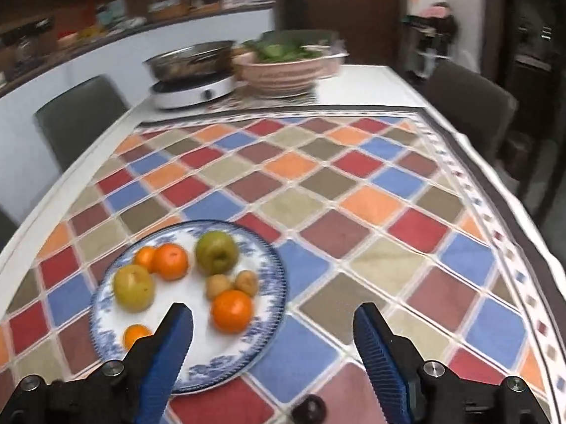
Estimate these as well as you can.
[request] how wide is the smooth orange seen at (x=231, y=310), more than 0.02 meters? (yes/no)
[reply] Yes.
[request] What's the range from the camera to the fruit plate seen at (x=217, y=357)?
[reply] About 24.9 centimeters.
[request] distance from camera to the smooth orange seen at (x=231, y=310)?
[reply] About 25.9 centimeters.
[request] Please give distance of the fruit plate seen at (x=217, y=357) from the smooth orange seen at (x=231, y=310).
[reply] About 4.5 centimeters.
